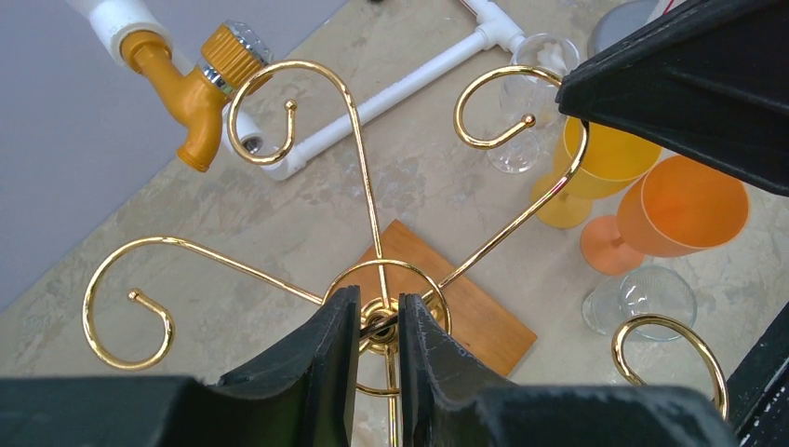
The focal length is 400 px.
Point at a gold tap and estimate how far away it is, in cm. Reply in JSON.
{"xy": [195, 93], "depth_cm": 23.4}
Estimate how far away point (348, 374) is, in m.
0.118
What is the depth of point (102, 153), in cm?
49.4
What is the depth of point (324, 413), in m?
0.082
